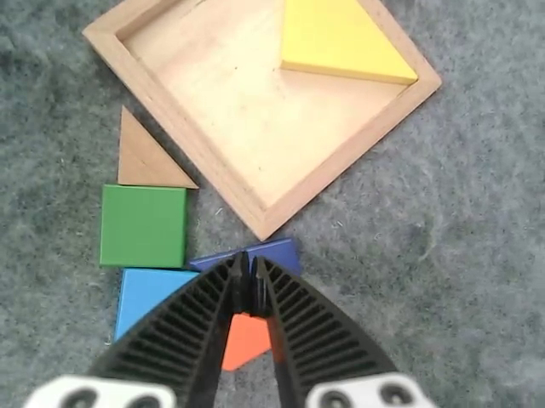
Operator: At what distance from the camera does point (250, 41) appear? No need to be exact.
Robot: Roughly 20 cm.
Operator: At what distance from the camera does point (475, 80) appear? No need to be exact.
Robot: Roughly 22 cm.
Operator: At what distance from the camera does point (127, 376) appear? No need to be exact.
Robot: Roughly 8 cm.
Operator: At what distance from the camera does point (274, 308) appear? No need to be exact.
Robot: Roughly 10 cm.
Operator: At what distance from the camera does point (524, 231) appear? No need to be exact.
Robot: Roughly 21 cm.
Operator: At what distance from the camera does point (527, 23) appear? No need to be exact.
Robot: Roughly 22 cm.
